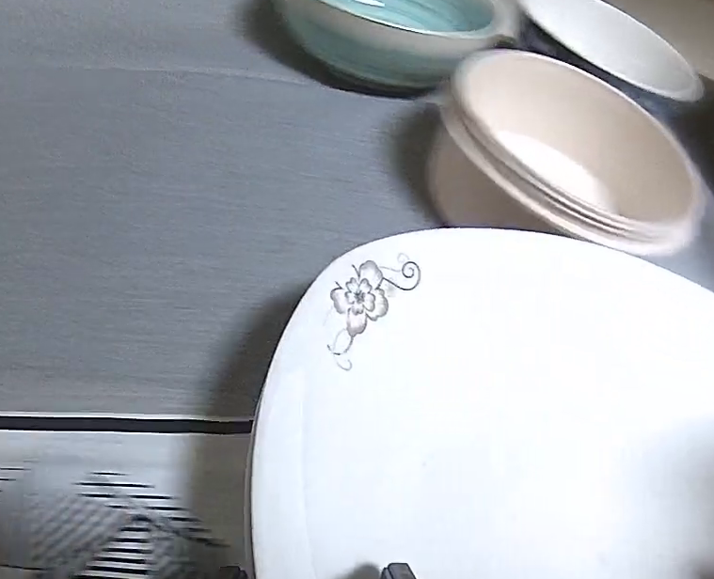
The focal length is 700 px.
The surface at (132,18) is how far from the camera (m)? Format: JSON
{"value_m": 0.337}
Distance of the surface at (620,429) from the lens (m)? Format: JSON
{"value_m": 0.213}
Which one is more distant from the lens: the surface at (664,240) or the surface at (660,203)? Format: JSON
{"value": "surface at (660,203)"}
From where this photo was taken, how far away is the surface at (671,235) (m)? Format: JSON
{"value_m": 0.263}
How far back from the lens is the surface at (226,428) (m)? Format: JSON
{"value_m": 0.203}
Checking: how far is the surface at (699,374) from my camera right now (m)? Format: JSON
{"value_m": 0.220}
